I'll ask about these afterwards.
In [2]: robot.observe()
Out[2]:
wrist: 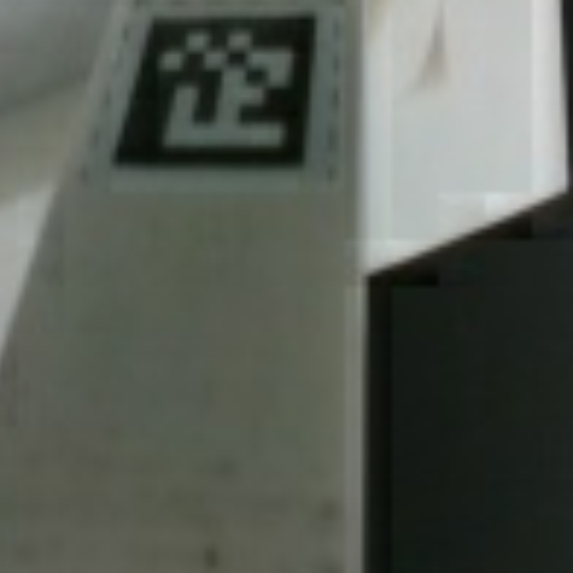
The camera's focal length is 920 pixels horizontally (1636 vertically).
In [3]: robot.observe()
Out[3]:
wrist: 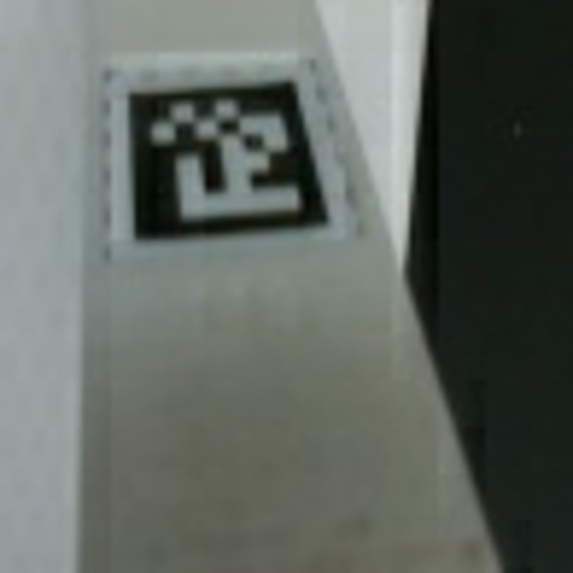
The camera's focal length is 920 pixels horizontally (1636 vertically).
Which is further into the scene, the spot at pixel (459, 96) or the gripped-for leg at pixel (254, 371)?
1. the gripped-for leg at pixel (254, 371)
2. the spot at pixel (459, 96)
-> 2.
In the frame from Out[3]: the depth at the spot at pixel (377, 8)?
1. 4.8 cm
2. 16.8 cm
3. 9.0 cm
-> 2.
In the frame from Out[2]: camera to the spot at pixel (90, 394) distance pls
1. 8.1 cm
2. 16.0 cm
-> 1.
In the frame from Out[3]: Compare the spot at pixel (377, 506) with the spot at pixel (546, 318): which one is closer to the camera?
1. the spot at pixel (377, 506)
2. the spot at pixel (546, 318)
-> 1.
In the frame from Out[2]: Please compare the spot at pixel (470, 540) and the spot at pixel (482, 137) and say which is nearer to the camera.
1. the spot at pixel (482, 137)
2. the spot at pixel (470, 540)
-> 1.
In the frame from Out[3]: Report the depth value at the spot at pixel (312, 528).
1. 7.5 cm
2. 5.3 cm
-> 1.
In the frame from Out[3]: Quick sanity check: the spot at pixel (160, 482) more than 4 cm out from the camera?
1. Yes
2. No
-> 1.
